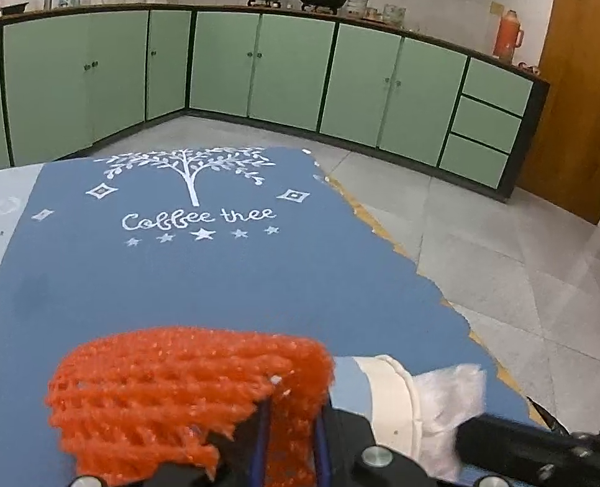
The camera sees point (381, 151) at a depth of 2.205 m.
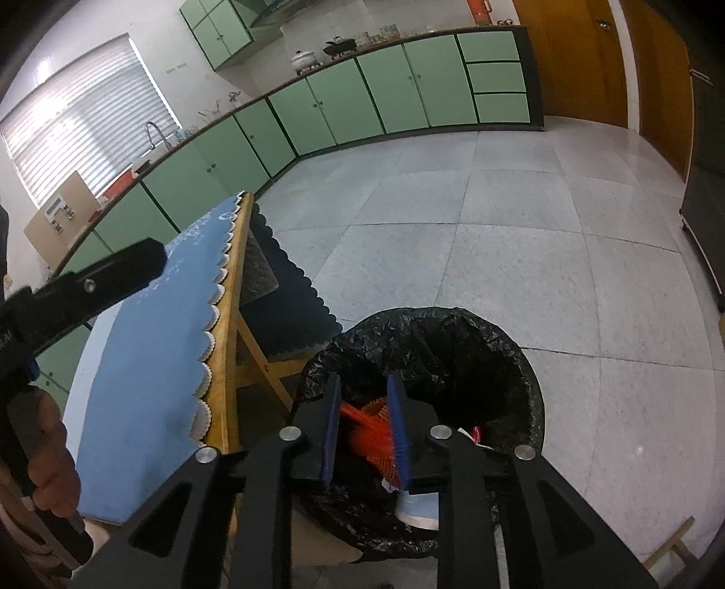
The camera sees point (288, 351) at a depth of 0.801 m.
